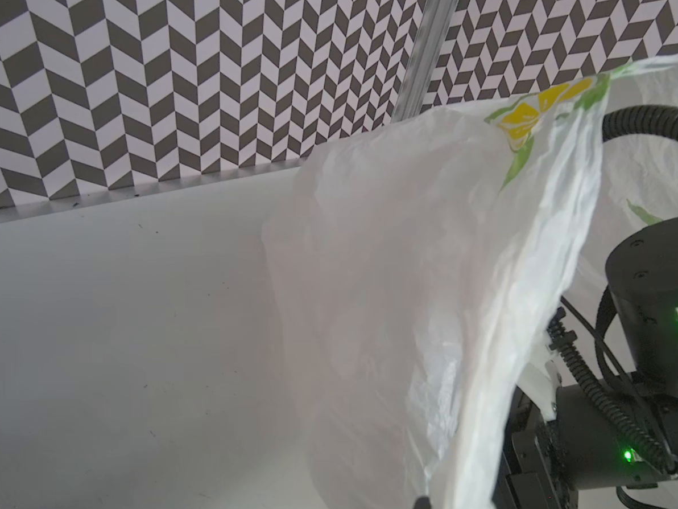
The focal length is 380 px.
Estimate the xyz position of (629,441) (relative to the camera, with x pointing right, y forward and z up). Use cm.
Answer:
(14.6, 15.8, -8.7)

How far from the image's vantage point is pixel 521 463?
17.3 centimetres

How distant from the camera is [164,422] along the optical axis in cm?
31.3

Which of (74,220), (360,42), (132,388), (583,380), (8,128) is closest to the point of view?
(583,380)

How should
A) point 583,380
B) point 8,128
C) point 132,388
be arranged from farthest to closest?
1. point 8,128
2. point 132,388
3. point 583,380

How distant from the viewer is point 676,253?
0.479ft

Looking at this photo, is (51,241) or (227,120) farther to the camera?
(227,120)

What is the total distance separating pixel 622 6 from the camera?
17.23 inches

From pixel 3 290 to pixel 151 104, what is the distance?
8.05 inches

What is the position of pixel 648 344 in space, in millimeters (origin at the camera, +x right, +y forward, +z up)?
(144, 149, -38)

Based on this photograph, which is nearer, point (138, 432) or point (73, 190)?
point (138, 432)

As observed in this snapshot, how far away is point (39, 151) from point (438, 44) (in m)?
0.53

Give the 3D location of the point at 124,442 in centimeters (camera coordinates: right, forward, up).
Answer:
(-14.9, 30.0, -12.9)

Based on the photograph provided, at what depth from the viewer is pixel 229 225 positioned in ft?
1.57

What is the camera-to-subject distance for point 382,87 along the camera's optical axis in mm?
646

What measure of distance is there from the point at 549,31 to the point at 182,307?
1.844 ft

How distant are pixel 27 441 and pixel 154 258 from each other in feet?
0.57

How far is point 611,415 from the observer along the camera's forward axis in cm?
16.5

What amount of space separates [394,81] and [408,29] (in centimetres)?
7.4

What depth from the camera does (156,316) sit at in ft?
1.24

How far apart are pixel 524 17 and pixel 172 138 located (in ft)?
1.59

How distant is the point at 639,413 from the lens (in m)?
0.16

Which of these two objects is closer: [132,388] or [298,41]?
[132,388]
